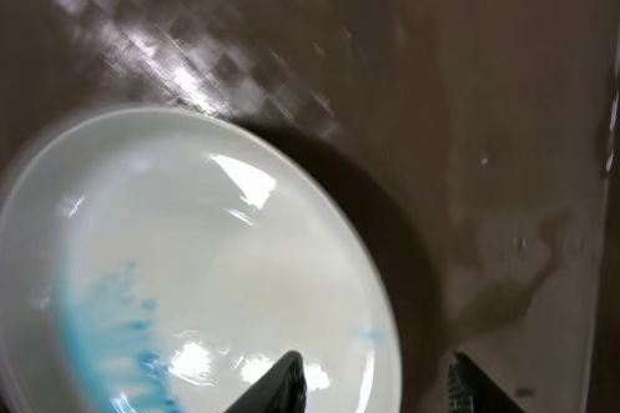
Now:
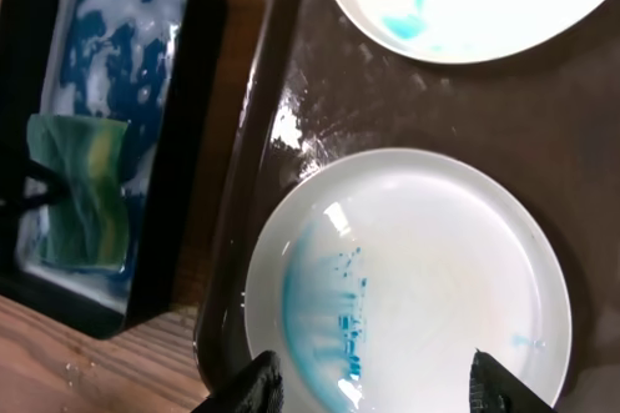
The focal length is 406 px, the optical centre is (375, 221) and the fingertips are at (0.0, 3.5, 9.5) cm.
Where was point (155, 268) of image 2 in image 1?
out of view
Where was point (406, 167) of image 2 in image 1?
[154, 133]
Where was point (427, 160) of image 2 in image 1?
[176, 120]
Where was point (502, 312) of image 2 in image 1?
[326, 303]
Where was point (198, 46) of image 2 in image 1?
out of view
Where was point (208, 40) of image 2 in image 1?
out of view
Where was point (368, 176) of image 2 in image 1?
[105, 158]
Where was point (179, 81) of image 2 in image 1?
out of view
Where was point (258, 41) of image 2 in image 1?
out of view
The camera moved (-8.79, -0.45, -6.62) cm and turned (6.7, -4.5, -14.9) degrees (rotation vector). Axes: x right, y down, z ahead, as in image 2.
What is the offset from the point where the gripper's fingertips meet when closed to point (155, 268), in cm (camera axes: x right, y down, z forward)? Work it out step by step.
Match in image 1: out of view, so can't triangulate
Estimated depth: about 27.7 cm
Right of the camera = (x - centre x) * depth / focal length = (155 - 375) * 27.7 / 406 = -15.0 cm
Down from the camera = (y - centre y) * depth / focal length = (268 - 221) * 27.7 / 406 = 3.2 cm
Offset = (right, down, depth) - fingertips = (-15.0, 3.2, 27.7) - (0.0, 3.5, 9.5) = (-15.0, -0.3, 18.2) cm
If I closed now, would that point be between the fingertips? no
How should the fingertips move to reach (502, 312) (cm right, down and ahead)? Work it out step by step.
Match in image 1: (326, 303)
Lens distortion: small
Without the rotation = (326, 303) rotated by (-6.7, 4.5, 14.9) degrees = (331, 341)
Parallax in x = 331 - 502 = -171 px
Pixels from centre = 331 - 375 = -44 px
Depth = (focal length * move right - pixels from centre * move ahead) / parallax = (406 * (-8.79) - (-44) * (-6.62)) / (-171) = (-3568.74 - 291.28) / (-171) = -3860.02 / (-171) = 22.6 cm
Right of the camera = (x - centre x) * depth / focal length = (502 - 375) * 22.6 / 406 = 7.1 cm
Down from the camera = (y - centre y) * depth / focal length = (312 - 221) * 22.6 / 406 = 5.1 cm
Offset = (right, down, depth) - fingertips = (7.1, 5.1, 22.6) - (0.0, 3.5, 9.5) = (7.1, 1.6, 13.1) cm
If I closed now, would that point be between the fingertips? no
